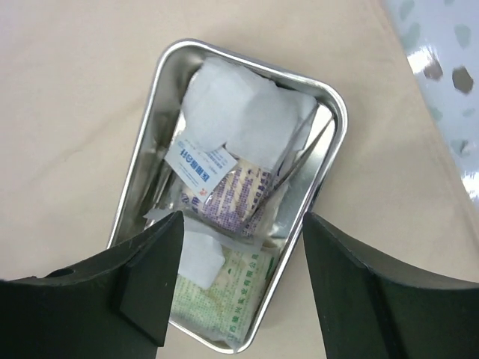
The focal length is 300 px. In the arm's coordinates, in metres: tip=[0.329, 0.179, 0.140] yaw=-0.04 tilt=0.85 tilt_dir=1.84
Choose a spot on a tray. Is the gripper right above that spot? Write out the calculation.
Tray: at (148, 173)
Spot straight below the gripper: (286, 195)
Offset right in the image ≈ -0.129 m
Offset up in the image ≈ 0.017 m
Image right, in the arm's axes = (cos(yaw), sin(yaw)) = (cos(-0.04), sin(-0.04)) = (0.999, -0.040)
Image up, in the arm's axes = (-sin(yaw), cos(yaw)) = (0.040, 0.999)
Move = offset right · image right + offset up · image up = -0.129 · (0.999, -0.040) + 0.017 · (0.040, 0.999) = (-0.128, 0.022) m
New position = tip + move = (0.329, 0.179) + (-0.128, 0.022) = (0.201, 0.201) m
Length of the move = √((-0.128)² + 0.022²) = 0.130 m
Lined up (within 0.02 m)? 0.130 ≥ 0.02, so no
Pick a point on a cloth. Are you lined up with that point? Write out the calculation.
Cloth: at (78, 59)
Spot straight below the gripper: (286, 195)
Offset right in the image ≈ -0.229 m
Offset up in the image ≈ 0.140 m
Image right, in the arm's axes = (cos(yaw), sin(yaw)) = (cos(-0.04), sin(-0.04)) = (0.999, -0.040)
Image up, in the arm's axes = (-sin(yaw), cos(yaw)) = (0.040, 0.999)
Move = offset right · image right + offset up · image up = -0.229 · (0.999, -0.040) + 0.140 · (0.040, 0.999) = (-0.223, 0.149) m
New position = tip + move = (0.329, 0.179) + (-0.223, 0.149) = (0.106, 0.328) m
Length of the move = √((-0.223)² + 0.149²) = 0.268 m
Lined up (within 0.02 m)? 0.268 ≥ 0.02, so no
